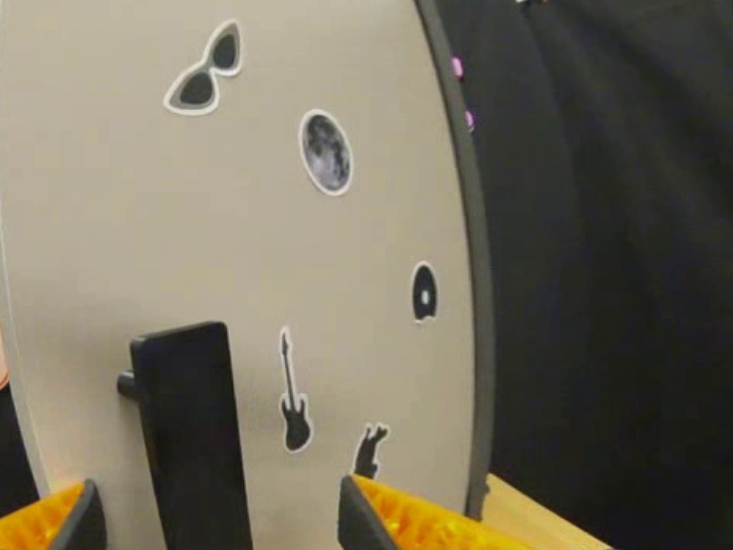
Estimate the distance from the camera to the surface at (508, 306). ~1.074 metres.
What is the true 3D distance from the surface at (613, 331) to the surface at (508, 387)? ~0.299 metres.
what is distance of the surface at (541, 480) to the camera ~1.136 metres.
Estimate the distance from the camera to the surface at (569, 121). ~1.126 metres.
distance camera the surface at (508, 387) ~1.086 metres.
Camera-to-surface at (519, 246) range? ~1.079 metres.
How much distance separates the camera from the surface at (528, 155)? ~1.089 metres.
Please verify whether the lens is less than 2 metres from the surface at (613, 331). Yes.
